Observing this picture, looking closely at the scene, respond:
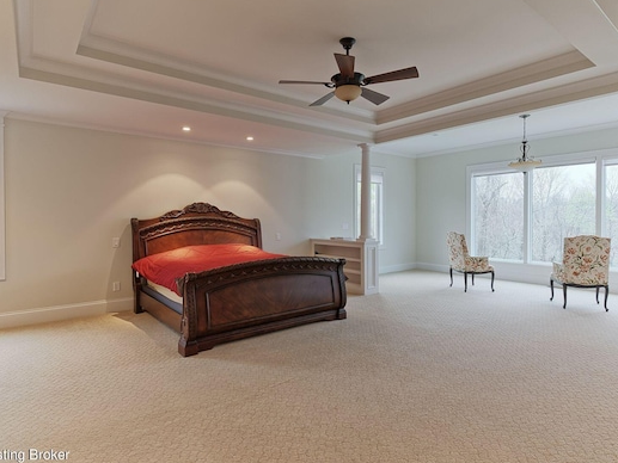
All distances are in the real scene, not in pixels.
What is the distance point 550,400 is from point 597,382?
1.96 feet

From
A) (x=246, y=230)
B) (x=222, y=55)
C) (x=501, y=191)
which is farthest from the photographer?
(x=501, y=191)

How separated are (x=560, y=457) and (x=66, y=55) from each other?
4463mm

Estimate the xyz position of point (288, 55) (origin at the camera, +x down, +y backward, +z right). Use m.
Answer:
(-1.67, -3.57, -0.19)

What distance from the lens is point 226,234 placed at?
6002mm

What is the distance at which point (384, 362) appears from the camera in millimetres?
3318

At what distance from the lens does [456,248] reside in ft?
21.2

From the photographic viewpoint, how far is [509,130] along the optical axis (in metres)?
6.32

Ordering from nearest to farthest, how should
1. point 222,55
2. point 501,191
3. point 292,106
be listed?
point 222,55 < point 292,106 < point 501,191

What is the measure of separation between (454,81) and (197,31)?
2.79 meters

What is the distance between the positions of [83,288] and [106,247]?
0.58 meters

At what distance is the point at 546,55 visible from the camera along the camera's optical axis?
3.52m

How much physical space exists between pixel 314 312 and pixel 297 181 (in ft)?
9.95

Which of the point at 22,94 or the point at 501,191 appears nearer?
the point at 22,94

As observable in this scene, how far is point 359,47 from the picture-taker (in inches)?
135

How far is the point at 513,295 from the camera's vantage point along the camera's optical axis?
593 centimetres

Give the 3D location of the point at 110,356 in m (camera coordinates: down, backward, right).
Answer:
(1.13, -3.56, -1.80)

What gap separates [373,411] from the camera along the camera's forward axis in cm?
250

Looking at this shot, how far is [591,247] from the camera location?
4.96 metres

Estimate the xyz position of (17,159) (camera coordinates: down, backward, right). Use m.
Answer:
(-0.84, -4.51, -3.37)

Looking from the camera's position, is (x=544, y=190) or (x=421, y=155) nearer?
(x=544, y=190)

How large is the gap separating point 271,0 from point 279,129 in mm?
2404
